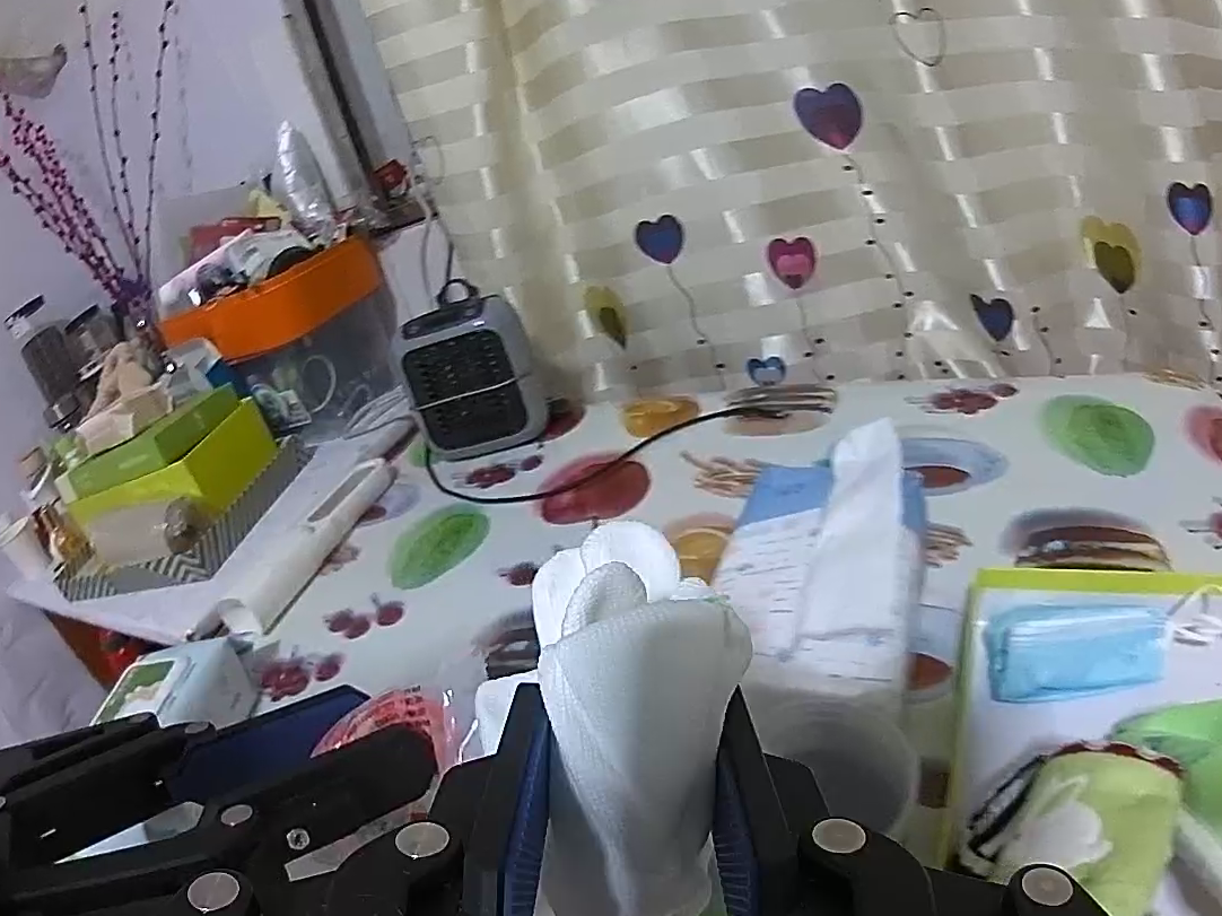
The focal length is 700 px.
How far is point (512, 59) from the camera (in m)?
0.54
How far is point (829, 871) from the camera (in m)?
0.07
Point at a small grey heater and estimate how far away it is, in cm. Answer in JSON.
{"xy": [464, 361], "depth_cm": 55.7}
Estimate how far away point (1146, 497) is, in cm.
32.8
